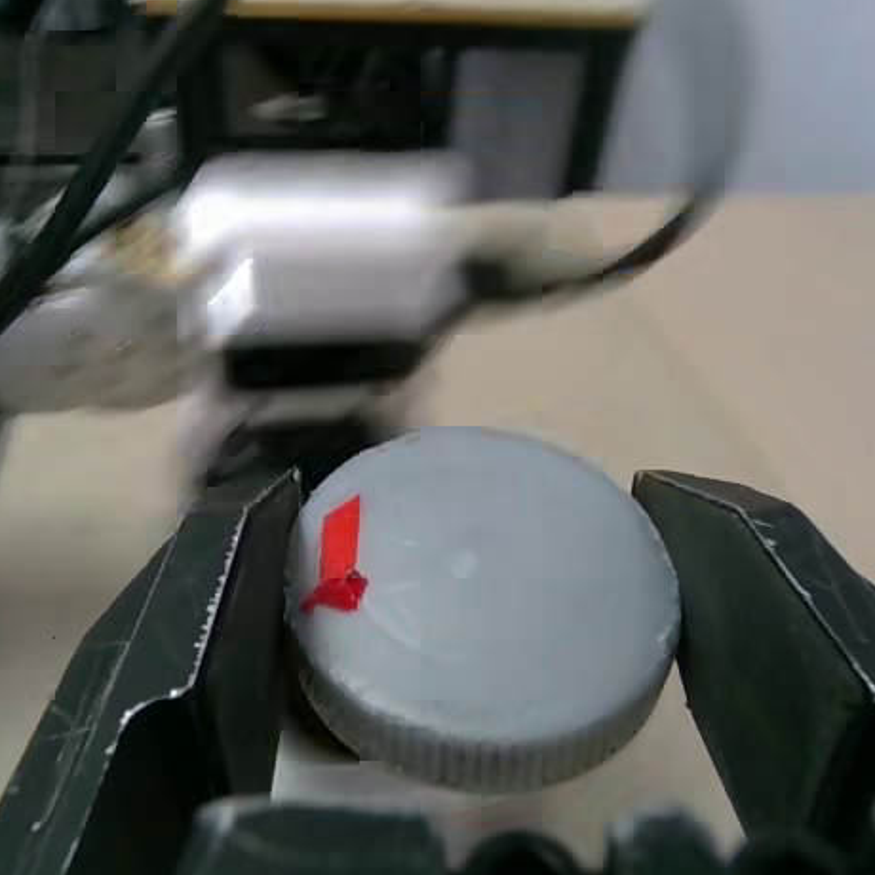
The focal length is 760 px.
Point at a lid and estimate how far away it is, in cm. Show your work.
Pixel: (478, 626)
Edge pixels: (286, 592), (678, 627)
Size in the image = sqrt((678 - 286)^2 + (627 - 592)^2) = 394 px
Physical size ≈ 4.3 cm
Distance = focal length * physical size / size in the image = 760 * 4.3 / 394 = 8.3 cm
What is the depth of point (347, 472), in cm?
9.7
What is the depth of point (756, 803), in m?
0.07
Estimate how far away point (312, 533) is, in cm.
9.0
